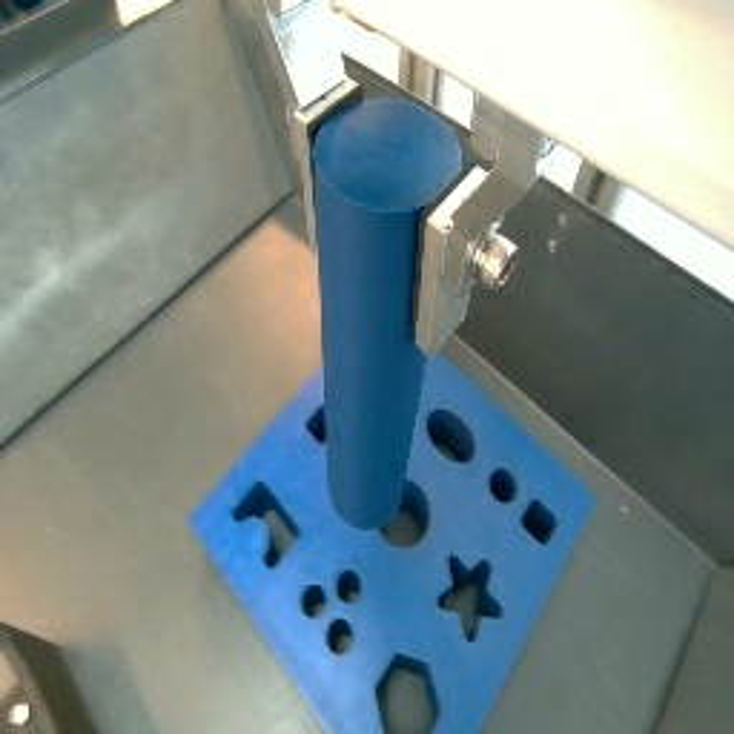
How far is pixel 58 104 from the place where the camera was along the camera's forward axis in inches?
18.00

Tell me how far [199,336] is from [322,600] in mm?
266

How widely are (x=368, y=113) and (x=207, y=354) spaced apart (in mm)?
399

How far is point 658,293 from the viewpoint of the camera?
322 millimetres

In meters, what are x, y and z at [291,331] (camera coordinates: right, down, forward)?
(-0.075, -0.030, 0.500)

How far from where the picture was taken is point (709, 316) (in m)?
0.303

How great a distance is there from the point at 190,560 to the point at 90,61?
1.317ft

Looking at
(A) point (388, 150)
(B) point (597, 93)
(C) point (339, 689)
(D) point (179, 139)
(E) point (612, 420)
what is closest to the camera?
(B) point (597, 93)

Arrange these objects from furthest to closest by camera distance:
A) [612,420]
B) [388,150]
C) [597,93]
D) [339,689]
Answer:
[612,420] → [339,689] → [388,150] → [597,93]

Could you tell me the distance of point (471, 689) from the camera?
0.299 meters

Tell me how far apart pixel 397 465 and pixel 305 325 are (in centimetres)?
32.3

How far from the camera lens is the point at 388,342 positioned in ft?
0.467

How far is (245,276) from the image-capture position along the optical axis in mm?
537

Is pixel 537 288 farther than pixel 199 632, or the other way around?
pixel 537 288

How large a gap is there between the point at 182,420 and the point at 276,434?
129 mm

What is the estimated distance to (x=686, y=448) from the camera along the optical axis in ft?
1.163

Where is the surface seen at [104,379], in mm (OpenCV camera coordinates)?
(-273, 11, 477)

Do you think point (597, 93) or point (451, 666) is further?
point (451, 666)

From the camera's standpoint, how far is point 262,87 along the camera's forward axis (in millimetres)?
554

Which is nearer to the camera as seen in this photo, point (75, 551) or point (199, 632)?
point (199, 632)

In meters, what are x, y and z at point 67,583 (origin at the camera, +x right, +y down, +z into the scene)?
(-0.254, 0.142, 0.386)

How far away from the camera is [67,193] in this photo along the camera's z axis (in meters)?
0.466

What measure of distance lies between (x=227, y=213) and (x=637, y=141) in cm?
54.1
